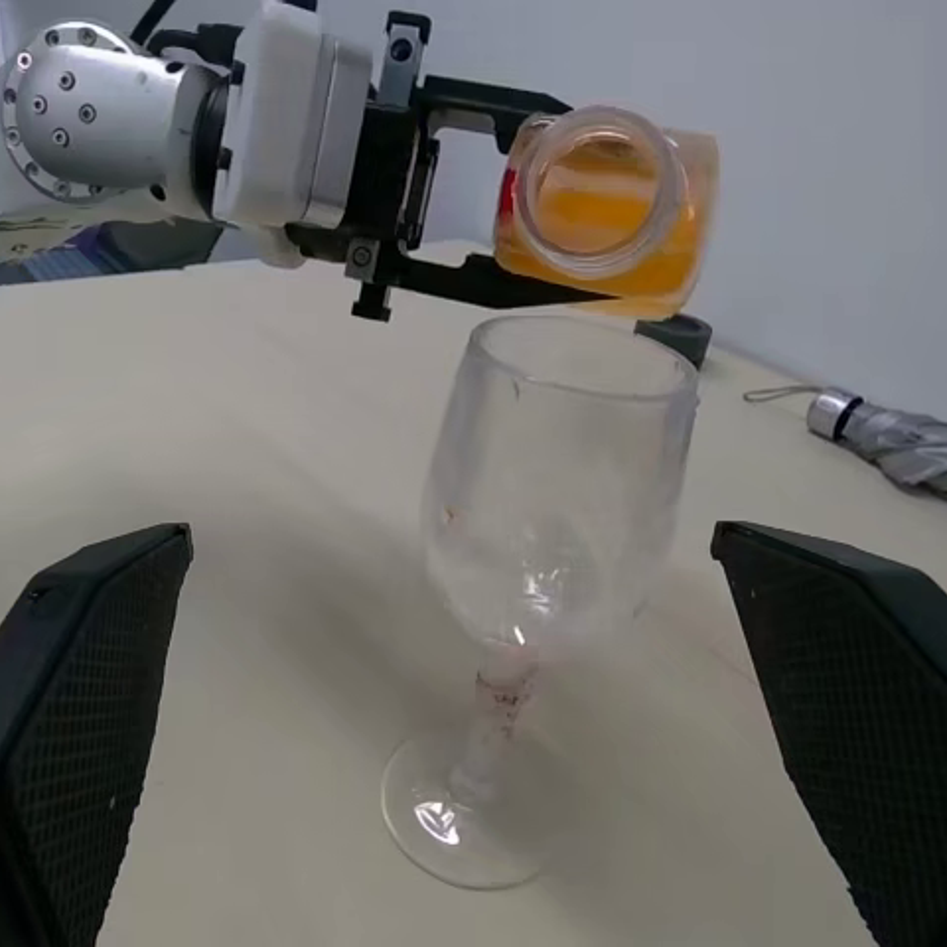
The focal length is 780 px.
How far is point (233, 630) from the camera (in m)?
0.34
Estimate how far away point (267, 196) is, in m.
0.20
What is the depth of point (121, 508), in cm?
41.0
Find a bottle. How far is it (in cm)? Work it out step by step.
Pixel: (610, 196)
Edges: (504, 184), (707, 234)
Size in pixels = √((707 − 504)² + (234 − 184)²) = 209 px
Physical size ≈ 5.7 cm
Depth = focal length × physical size / size in pixels = 780 × 5.7 / 209 = 21.3 cm
